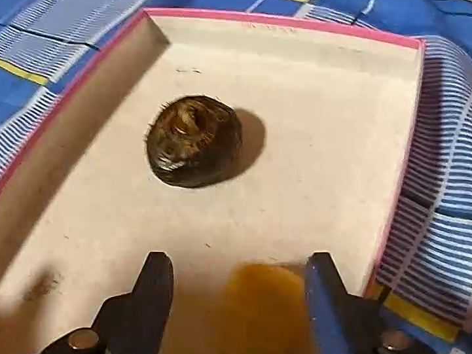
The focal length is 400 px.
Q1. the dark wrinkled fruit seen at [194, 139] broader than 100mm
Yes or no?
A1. no

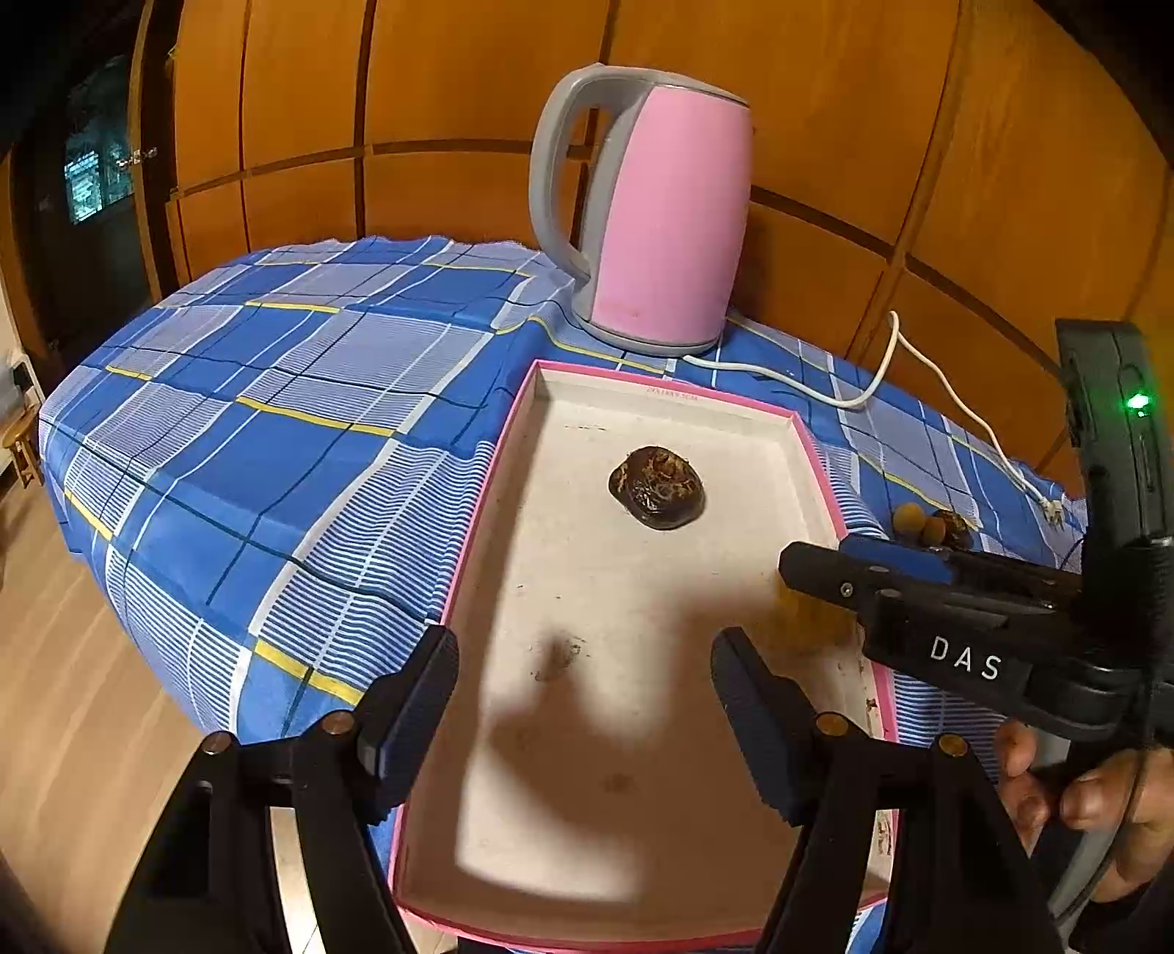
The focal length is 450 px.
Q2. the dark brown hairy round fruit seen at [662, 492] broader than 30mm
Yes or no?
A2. yes

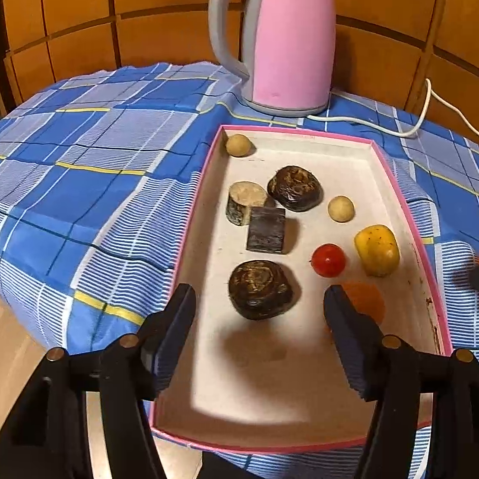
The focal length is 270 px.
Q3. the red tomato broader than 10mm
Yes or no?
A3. yes

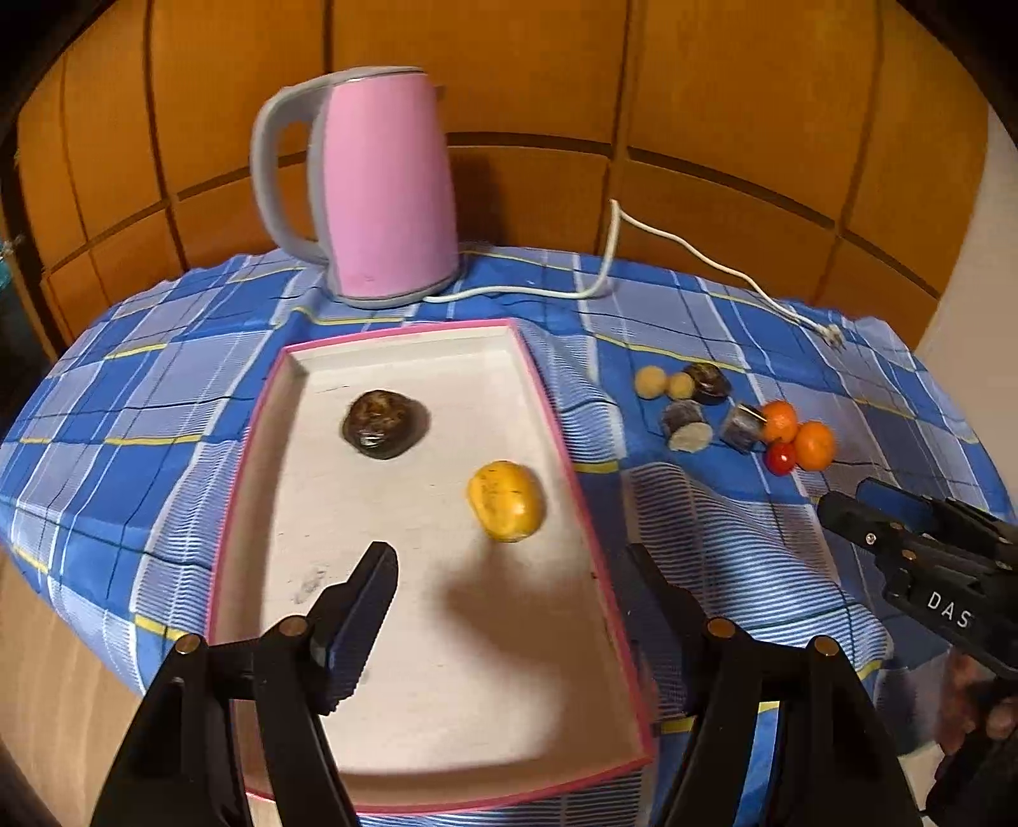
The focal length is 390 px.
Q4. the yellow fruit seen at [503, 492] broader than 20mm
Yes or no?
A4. yes

